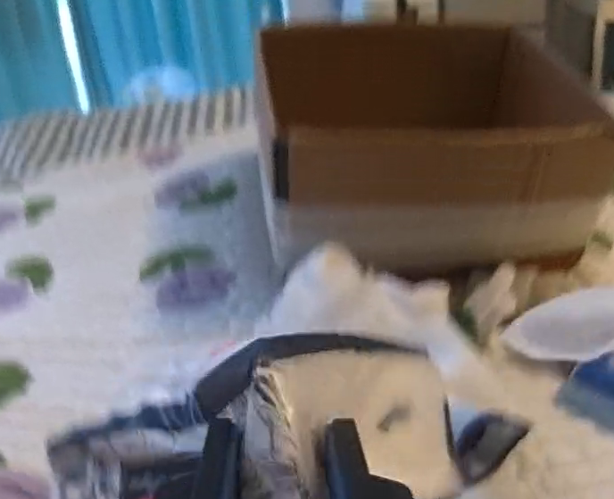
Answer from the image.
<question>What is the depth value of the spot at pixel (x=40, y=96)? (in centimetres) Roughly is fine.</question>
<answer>181 cm</answer>
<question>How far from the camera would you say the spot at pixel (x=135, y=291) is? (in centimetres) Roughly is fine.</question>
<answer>34 cm</answer>
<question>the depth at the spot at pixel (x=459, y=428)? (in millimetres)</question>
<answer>197 mm</answer>
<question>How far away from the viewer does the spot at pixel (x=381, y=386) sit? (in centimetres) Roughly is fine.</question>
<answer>14 cm</answer>
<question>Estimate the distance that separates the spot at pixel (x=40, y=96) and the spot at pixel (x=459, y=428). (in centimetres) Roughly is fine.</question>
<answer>202 cm</answer>
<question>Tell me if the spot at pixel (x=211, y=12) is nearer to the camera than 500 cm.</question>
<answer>Yes</answer>
